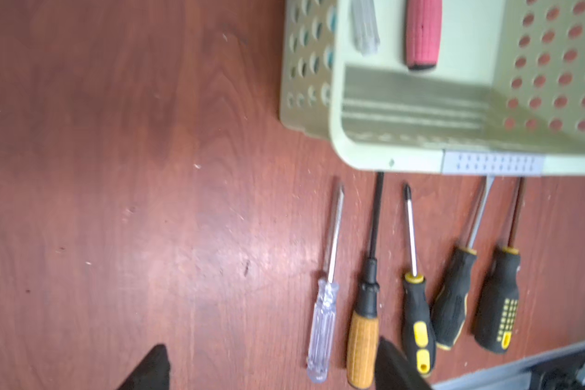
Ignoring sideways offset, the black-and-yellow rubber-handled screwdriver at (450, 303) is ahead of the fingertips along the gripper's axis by 13 centimetres.
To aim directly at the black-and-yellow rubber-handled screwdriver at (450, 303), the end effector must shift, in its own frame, down.
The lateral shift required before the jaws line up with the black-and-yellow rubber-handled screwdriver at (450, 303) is 15 centimetres right.
